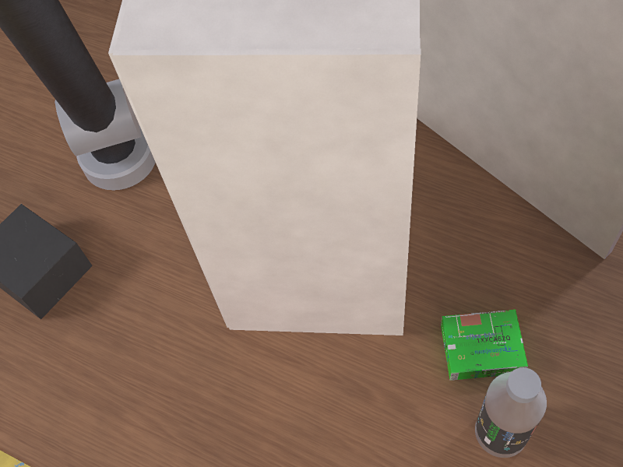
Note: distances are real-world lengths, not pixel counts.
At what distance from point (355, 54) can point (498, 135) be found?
478 mm

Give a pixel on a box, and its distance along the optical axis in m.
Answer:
[483, 344], 0.876 m

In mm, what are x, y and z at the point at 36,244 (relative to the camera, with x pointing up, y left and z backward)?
(-14, 336, -945)

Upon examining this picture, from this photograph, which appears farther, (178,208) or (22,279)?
(22,279)

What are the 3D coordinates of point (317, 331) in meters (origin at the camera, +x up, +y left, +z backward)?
(-0.118, -0.007, -0.924)

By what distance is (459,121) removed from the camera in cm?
99.4

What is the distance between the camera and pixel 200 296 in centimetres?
96.2

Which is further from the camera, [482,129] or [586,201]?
[482,129]

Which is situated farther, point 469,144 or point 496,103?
point 469,144

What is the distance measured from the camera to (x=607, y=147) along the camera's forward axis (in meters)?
0.81

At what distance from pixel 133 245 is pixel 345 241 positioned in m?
0.38

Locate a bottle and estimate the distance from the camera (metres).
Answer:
(510, 412), 0.732 metres

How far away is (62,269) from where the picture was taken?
947 mm

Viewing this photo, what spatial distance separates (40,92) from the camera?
3.788ft

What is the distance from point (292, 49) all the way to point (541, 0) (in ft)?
1.12

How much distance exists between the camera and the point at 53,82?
821 millimetres

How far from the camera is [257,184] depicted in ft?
2.15

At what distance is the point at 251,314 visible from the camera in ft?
2.92

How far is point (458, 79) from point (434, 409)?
0.39m
